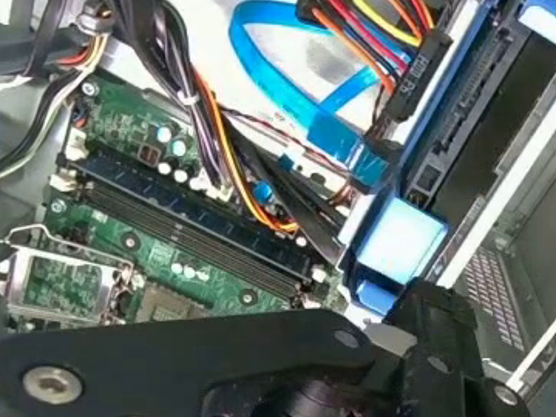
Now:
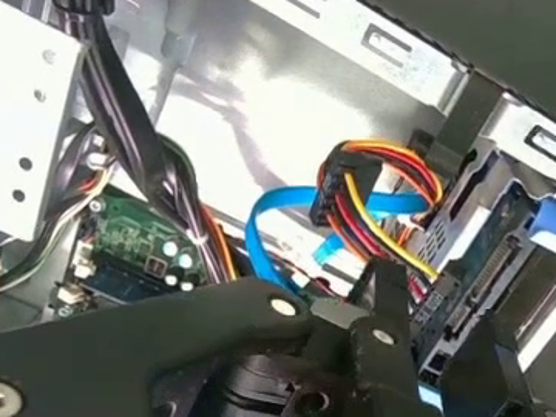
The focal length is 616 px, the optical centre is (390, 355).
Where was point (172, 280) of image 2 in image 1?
[165, 168]
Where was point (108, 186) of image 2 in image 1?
[102, 67]
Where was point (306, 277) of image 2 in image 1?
[300, 146]
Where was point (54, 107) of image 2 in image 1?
out of view
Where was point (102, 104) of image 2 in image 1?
out of view
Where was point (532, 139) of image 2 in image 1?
out of view
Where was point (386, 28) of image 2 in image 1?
out of view
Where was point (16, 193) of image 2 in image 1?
out of view
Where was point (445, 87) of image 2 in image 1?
out of view
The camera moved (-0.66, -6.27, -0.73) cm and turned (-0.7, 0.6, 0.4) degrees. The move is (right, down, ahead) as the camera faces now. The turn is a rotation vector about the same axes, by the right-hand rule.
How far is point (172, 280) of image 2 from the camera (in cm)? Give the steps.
Match in image 1: (165, 168)
Lens distortion: small
Corrected for the turn = (165, 168) rotated by (0.7, -0.6, -0.4) degrees = (155, 161)
Shift in y = 161 - 280 = -119 px
Pixels from centre = 161 - 355 = -194 px
Depth = (focal length × move down - pixels from centre × move ahead) / shift = (616 × (-6.27) - (-194) × (-0.73)) / (-119) = (-3862.32 - 141.62) / (-119) = -4003.94 / (-119) = 33.6 cm
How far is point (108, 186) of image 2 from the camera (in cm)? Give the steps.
Match in image 1: (102, 67)
Lens distortion: small
Corrected for the turn = (102, 67) rotated by (0.7, -0.6, -0.4) degrees = (90, 58)
Shift in y = 58 - 186 = -128 px
Pixels from centre = 58 - 355 = -297 px
Depth = (focal length × move down - pixels from centre × move ahead) / shift = (616 × (-6.27) - (-297) × (-0.73)) / (-128) = (-3862.32 - 216.81) / (-128) = -4079.13 / (-128) = 31.9 cm
